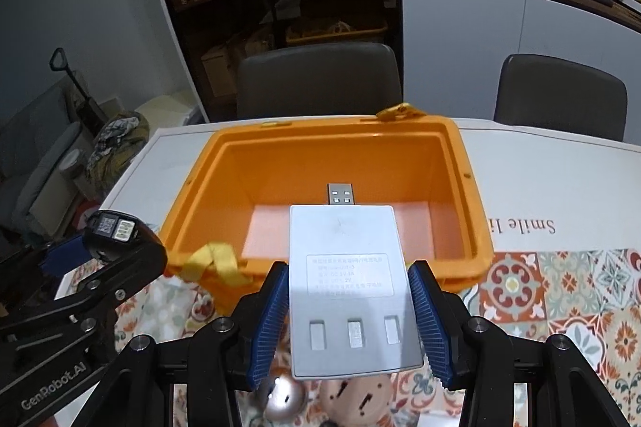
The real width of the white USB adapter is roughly 45 millimeters.
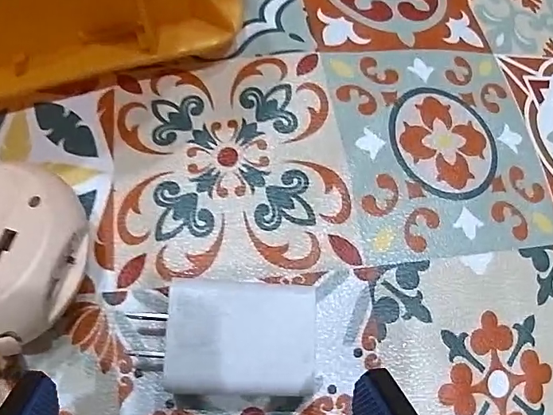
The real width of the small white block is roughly 45 millimeters.
